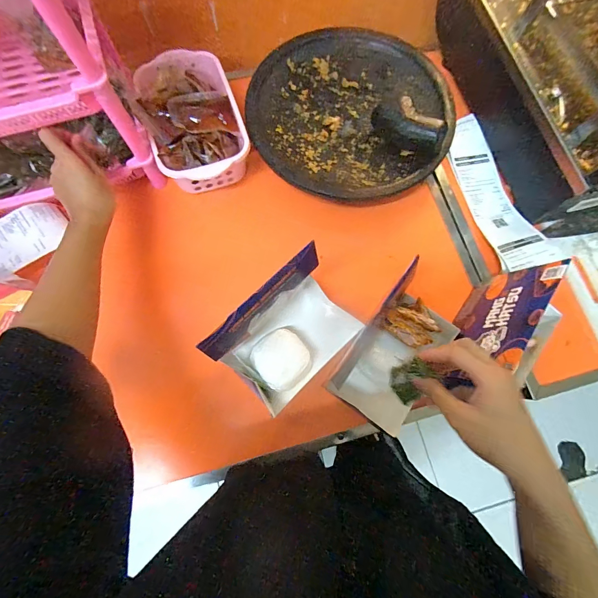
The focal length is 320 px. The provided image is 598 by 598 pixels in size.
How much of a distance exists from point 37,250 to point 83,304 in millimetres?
197

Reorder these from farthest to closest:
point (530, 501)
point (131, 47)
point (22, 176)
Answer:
point (131, 47) → point (22, 176) → point (530, 501)

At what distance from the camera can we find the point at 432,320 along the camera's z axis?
0.461 metres

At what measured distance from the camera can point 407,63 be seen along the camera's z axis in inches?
22.98

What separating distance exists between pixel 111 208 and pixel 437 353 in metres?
0.430

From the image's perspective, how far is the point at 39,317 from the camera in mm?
338

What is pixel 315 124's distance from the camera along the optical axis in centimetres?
56.6

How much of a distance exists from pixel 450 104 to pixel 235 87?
0.370m

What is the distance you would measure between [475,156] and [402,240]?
0.211 metres

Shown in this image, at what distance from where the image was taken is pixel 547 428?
1.381m

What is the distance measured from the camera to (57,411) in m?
0.281

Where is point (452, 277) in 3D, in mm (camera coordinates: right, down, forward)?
(251, -34, 528)

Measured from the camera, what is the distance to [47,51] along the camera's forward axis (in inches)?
16.07

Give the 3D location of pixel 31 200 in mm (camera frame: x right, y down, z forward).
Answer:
(-408, -150, 495)

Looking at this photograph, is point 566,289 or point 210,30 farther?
point 210,30

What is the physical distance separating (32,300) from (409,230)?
0.527 m

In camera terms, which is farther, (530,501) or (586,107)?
(586,107)

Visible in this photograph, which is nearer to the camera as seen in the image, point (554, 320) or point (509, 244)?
point (554, 320)

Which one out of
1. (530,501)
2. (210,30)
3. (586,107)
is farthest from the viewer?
(210,30)

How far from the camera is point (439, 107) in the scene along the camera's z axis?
557 mm

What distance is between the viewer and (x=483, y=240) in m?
0.532

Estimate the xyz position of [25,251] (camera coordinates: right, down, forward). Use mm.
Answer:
(-409, -72, 485)

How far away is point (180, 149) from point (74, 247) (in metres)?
0.210
